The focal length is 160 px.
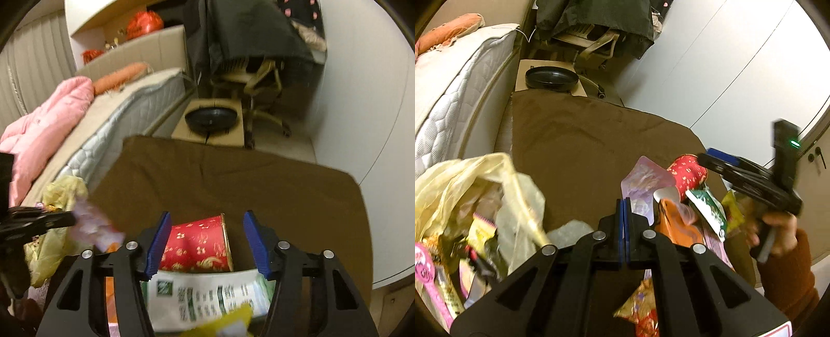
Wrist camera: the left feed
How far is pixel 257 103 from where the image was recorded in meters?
1.12

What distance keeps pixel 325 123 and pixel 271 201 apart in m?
0.94

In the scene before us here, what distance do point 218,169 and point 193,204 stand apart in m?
0.07

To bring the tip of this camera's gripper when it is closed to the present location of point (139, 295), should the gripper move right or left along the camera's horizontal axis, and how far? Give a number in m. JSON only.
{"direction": "left", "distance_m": 0.028}

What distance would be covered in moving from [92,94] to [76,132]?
54.1cm

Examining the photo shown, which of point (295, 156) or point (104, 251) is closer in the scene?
point (104, 251)

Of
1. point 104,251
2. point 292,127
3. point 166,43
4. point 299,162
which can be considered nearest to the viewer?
point 104,251

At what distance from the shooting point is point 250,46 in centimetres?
52.0

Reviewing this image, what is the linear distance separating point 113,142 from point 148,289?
528 millimetres

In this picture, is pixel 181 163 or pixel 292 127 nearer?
pixel 181 163

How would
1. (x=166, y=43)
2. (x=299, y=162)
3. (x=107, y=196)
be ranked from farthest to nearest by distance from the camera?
(x=166, y=43)
(x=299, y=162)
(x=107, y=196)

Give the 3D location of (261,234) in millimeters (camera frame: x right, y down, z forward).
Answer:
(32, 36, 88)

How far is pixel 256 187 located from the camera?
24.0 cm

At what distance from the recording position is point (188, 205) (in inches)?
8.88

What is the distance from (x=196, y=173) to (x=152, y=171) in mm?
80

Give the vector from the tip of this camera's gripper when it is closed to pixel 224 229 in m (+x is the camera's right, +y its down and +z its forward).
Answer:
(0.013, 0.011, 0.002)

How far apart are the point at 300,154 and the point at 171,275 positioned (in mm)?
1109

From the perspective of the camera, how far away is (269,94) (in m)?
0.90

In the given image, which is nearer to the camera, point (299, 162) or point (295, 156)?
point (299, 162)

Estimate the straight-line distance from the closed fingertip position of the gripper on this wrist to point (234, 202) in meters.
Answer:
0.10

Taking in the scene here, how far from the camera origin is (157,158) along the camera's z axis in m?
0.28

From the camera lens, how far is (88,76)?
42.97 inches

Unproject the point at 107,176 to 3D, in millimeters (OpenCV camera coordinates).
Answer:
(-194, 5, 267)

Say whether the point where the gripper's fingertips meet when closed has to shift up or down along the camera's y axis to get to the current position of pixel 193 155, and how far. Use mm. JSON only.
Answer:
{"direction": "up", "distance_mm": 69}

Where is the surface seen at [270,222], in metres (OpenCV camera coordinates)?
(0.086, 0.067, 0.203)

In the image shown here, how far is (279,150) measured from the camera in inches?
39.82

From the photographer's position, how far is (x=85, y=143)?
39.9cm
